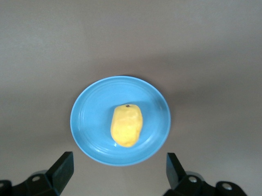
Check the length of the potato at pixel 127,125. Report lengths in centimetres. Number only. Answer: 8.4
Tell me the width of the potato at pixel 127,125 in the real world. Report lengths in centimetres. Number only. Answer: 5.6
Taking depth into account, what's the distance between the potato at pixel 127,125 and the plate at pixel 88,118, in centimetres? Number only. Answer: 8.8
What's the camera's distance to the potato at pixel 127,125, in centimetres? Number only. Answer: 28.9
